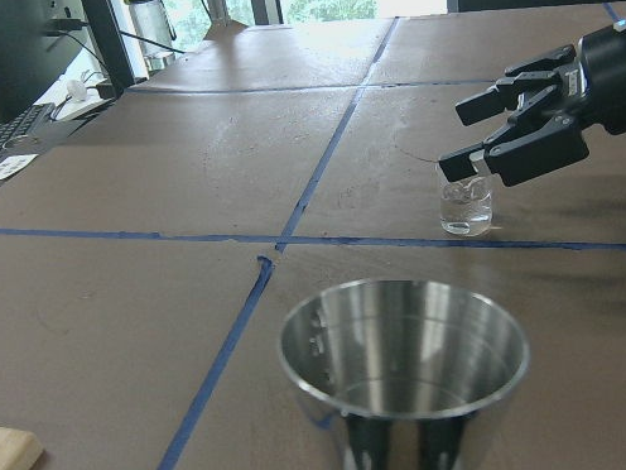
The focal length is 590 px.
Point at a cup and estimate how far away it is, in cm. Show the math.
Pixel: (466, 201)
Edges: (441, 200), (491, 200)
Apparent size = 491 - 441 = 50 px
True size ≈ 4.3 cm
Depth = focal length × true size / apparent size = 590 × 4.3 / 50 = 50.7 cm
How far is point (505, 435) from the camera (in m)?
0.345
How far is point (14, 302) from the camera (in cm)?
51.5
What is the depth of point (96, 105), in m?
1.147
